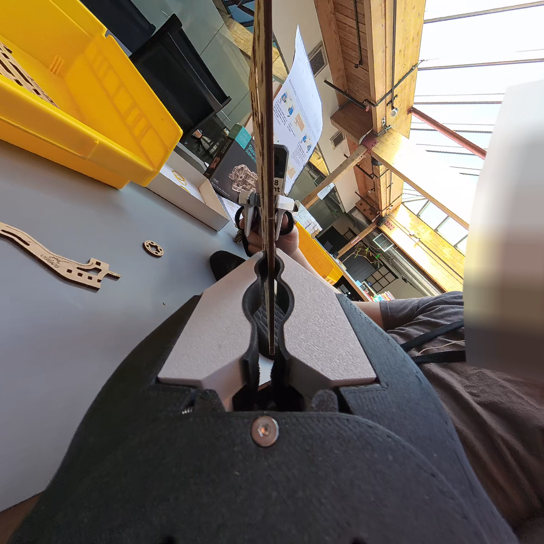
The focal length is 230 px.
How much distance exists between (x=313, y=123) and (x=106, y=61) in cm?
70.4

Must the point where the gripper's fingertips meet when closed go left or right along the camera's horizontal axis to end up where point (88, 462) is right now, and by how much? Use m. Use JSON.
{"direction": "left", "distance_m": 0.039}

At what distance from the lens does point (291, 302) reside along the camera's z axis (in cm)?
9.2

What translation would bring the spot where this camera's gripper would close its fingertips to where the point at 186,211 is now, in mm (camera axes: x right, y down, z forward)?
(-144, -88, 233)

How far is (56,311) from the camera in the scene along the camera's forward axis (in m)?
0.135

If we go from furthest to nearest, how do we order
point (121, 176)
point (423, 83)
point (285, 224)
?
point (423, 83) > point (285, 224) > point (121, 176)

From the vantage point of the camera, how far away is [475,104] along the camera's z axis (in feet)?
14.462

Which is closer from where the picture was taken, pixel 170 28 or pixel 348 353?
pixel 348 353

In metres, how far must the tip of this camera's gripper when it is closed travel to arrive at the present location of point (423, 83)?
6.362

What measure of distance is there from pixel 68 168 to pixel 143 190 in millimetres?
99

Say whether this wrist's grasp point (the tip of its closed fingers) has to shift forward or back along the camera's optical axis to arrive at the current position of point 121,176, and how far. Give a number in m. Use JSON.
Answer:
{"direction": "forward", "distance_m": 0.109}

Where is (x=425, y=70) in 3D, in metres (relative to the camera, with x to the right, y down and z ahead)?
(2.813, -3.703, 4.192)

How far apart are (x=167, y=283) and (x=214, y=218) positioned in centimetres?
21.8

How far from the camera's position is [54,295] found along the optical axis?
0.140m

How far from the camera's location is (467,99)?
4.356 metres

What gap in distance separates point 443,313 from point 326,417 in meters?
0.465

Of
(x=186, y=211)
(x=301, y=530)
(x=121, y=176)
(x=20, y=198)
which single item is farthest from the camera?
(x=186, y=211)

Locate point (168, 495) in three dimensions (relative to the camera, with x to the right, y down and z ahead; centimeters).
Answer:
(-1.9, 4.1, 4.2)

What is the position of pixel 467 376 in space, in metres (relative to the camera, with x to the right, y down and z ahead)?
(0.257, 0.138, 0.301)

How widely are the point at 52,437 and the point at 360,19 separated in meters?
5.394

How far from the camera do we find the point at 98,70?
326 millimetres

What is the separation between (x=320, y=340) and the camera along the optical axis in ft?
0.248

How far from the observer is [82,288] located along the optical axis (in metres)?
0.157

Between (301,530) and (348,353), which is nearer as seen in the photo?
(301,530)

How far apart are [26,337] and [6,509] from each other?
0.070m

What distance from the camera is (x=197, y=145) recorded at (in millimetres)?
4045

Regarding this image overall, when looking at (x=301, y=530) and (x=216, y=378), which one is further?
(x=216, y=378)
